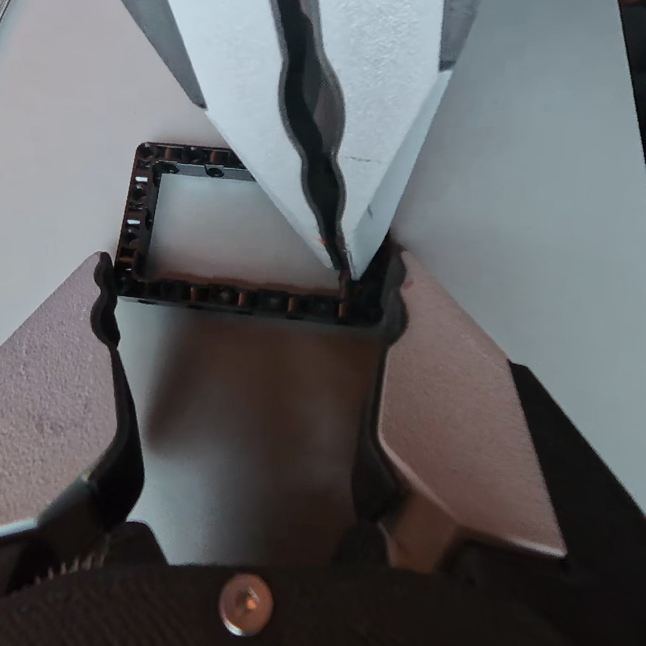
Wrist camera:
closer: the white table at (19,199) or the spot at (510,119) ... The white table at (19,199)
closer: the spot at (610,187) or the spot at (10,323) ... The spot at (10,323)
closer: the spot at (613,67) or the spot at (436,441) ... The spot at (436,441)
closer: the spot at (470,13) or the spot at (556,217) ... The spot at (470,13)
